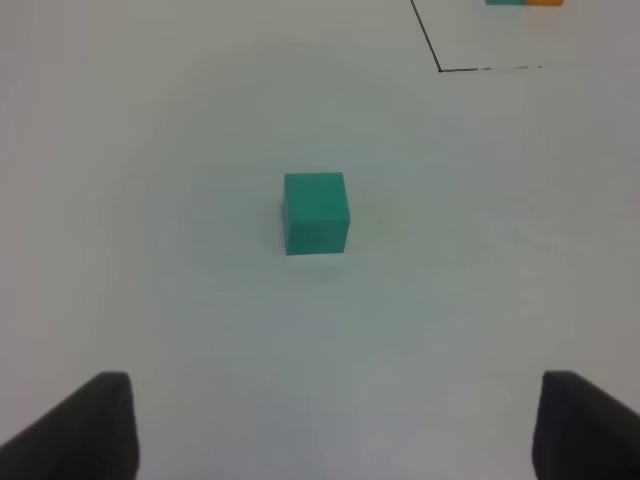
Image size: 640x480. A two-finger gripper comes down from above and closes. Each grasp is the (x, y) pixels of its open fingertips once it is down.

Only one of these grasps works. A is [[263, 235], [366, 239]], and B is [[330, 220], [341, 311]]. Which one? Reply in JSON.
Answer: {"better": "A", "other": "finger_hits_object"}

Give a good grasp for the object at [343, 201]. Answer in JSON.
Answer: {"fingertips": [[268, 225], [358, 221]]}

